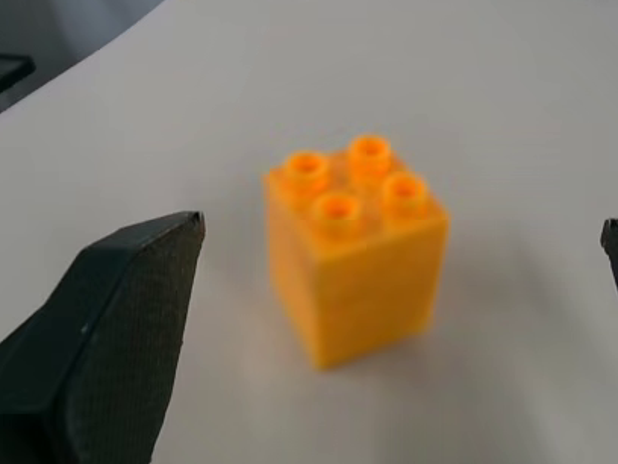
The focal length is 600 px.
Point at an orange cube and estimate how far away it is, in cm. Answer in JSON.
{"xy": [358, 226], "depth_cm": 13.6}
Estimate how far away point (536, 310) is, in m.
0.160
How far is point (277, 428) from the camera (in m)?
0.133
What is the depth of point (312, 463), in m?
0.127
